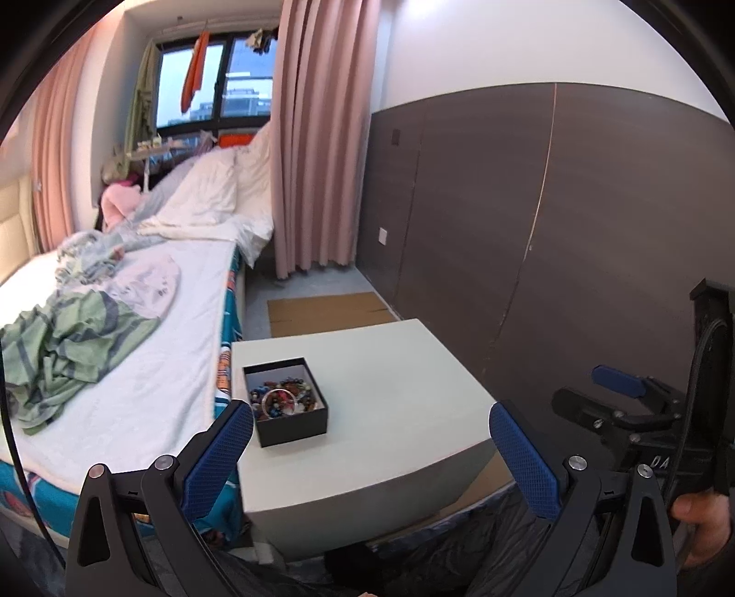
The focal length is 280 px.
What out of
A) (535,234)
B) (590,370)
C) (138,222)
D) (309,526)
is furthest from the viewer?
(138,222)

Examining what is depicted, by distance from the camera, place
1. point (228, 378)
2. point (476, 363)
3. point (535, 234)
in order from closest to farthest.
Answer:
1. point (228, 378)
2. point (535, 234)
3. point (476, 363)

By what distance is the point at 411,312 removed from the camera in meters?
1.466

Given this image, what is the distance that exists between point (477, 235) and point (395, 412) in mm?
764

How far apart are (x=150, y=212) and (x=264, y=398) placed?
1.692 metres

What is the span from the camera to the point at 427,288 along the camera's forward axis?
50.91 inches

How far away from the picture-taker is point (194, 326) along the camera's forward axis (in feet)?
1.874

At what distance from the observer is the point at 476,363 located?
1019 mm

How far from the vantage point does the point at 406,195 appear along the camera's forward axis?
4.513 ft

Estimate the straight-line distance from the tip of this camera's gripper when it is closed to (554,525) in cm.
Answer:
9.9

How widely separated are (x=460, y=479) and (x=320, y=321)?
114.2 cm

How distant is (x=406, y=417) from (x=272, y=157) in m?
1.560

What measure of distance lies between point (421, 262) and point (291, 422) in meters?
1.109

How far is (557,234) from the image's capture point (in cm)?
63.3

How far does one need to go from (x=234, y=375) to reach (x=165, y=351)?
0.608 feet

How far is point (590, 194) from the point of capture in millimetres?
505

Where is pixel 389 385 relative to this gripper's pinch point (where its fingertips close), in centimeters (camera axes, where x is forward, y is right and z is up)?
(37.2, 3.6, -8.5)

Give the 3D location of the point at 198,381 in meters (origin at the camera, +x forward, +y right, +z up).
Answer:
(0.427, -0.304, -0.111)

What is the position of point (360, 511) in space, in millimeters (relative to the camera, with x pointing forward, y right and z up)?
(367, -14, -300)

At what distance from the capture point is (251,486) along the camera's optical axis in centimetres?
29.5

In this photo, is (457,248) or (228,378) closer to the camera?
(228,378)

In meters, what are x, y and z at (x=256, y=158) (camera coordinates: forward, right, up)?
(1.649, -0.803, 1.138)

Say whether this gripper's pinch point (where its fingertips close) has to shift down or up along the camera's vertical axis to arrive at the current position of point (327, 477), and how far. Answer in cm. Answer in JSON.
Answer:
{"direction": "down", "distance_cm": 17.4}

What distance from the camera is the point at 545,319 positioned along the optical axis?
715 millimetres

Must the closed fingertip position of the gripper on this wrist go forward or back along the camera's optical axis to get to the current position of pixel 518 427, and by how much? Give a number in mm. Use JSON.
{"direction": "back", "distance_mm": 45}

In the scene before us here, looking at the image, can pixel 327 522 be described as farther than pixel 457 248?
No

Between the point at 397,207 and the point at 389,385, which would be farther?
the point at 397,207
